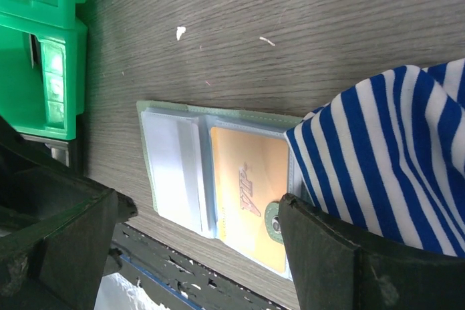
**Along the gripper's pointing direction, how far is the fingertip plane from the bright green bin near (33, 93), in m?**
0.181

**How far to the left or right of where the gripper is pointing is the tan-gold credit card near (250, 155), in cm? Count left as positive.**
-3.0

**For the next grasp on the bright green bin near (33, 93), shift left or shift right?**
left

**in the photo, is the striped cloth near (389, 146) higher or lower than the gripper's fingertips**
higher

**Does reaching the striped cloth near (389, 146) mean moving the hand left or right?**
right

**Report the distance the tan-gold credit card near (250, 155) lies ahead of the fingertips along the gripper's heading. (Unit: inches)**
1.0

